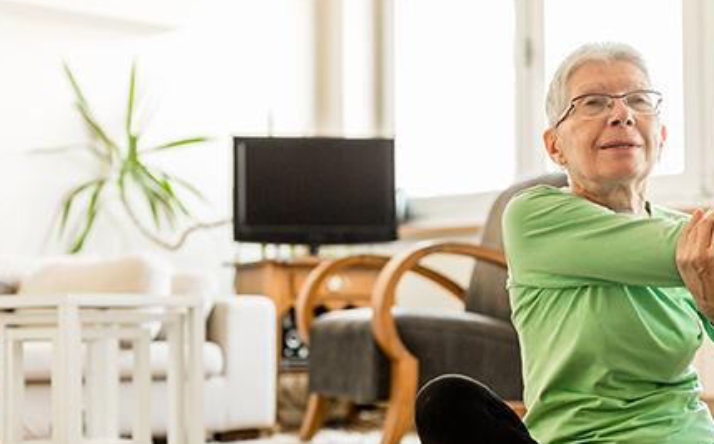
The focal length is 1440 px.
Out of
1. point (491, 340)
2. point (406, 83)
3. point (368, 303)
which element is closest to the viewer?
point (491, 340)

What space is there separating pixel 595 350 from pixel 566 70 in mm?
392

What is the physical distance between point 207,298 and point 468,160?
71.4 inches

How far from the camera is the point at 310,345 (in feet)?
14.4

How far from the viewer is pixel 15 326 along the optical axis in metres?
3.87

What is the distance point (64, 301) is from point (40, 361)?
877mm

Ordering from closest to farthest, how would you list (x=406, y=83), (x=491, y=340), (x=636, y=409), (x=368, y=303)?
(x=636, y=409), (x=491, y=340), (x=368, y=303), (x=406, y=83)

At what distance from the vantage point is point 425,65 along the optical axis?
6.50 meters

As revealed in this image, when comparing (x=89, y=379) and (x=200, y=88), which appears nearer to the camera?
(x=89, y=379)

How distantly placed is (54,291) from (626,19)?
7.88 ft

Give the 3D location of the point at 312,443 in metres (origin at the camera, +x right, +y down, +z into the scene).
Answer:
(-0.15, 0.72, 4.68)

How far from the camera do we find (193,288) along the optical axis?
4.88m

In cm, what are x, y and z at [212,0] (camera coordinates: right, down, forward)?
(-62, -95, 628)

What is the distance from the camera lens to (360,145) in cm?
572

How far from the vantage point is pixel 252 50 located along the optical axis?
21.0ft

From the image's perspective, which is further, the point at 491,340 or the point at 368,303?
the point at 368,303

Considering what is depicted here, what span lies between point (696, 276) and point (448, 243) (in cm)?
240

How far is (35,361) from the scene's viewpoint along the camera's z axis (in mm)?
4413

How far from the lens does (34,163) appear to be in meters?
5.68

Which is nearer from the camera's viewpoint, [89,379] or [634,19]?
[89,379]

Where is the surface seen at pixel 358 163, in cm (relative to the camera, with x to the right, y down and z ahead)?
(1, -23, 571)

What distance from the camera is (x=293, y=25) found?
6563 millimetres

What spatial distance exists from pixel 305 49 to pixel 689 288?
4.98 meters
